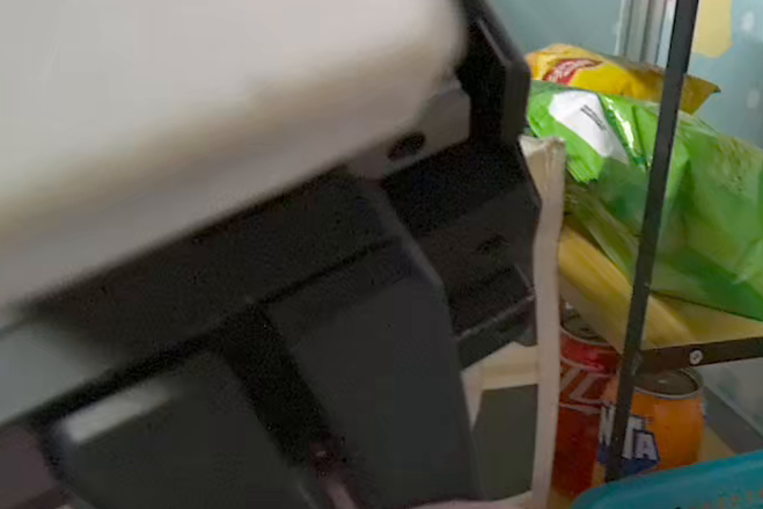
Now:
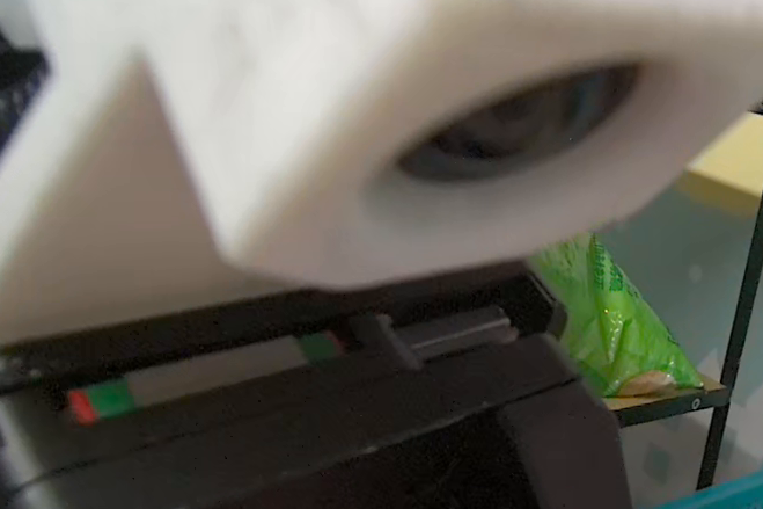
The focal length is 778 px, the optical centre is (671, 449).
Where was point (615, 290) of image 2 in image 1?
out of view
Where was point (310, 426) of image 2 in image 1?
moved
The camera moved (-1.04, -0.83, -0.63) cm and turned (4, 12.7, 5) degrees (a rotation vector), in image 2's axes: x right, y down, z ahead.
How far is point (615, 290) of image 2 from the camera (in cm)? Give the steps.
Match in image 1: out of view, so can't triangulate
Depth by eye ≈ 45.6 cm
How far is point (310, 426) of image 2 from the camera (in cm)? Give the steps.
Match in image 1: it moved, so can't triangulate
Depth by eye ≈ 9.6 cm
